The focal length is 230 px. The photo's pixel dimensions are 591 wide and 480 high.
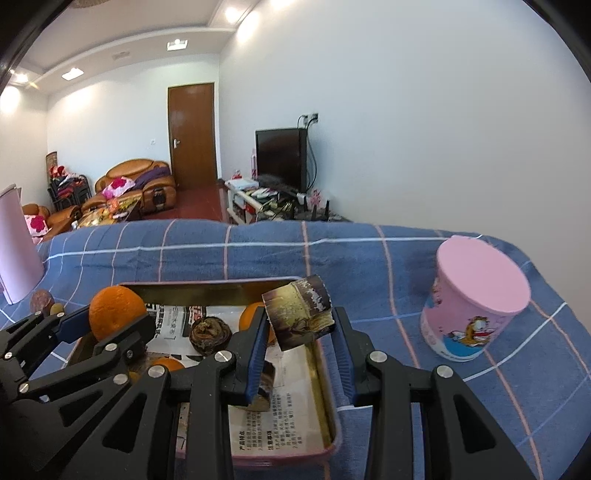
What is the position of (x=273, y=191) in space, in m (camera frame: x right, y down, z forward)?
(-0.191, -0.492, 1.735)

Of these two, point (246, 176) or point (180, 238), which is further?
point (246, 176)

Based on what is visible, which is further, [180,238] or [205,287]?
[180,238]

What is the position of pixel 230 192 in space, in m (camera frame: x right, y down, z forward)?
(-0.719, -0.659, 2.272)

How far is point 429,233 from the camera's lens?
0.257m

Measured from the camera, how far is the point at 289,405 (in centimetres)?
13.8

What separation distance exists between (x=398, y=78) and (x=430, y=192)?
0.576 metres

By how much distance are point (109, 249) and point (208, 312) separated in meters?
0.201

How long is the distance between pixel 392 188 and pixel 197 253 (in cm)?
100.9

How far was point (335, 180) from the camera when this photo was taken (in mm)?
1359

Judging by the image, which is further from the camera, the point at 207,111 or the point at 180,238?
the point at 207,111

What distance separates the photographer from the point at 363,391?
64 mm

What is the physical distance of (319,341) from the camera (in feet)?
0.455

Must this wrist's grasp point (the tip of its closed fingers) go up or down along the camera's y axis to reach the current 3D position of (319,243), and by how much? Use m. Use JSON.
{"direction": "up", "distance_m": 0.048}

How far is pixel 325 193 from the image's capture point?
146.9 centimetres

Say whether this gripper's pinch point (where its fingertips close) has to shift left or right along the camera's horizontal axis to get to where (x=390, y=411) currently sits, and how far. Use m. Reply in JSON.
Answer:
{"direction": "right", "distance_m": 0.026}

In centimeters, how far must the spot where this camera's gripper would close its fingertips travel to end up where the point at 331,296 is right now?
10.9

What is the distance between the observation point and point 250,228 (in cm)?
26.2

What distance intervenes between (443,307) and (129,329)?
229 millimetres

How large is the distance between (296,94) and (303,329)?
1854 millimetres

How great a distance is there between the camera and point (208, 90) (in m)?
3.166

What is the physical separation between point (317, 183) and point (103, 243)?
4.643 feet

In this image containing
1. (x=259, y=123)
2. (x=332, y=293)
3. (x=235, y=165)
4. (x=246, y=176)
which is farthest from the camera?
(x=235, y=165)

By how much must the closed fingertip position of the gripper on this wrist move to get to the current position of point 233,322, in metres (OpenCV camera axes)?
(-0.063, 0.029, 0.077)

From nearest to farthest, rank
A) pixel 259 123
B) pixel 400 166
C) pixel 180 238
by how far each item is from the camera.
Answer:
pixel 180 238
pixel 400 166
pixel 259 123

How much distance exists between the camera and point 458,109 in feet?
1.899

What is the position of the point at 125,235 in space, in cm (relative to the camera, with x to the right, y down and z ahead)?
(-25.1, -2.8, 25.8)
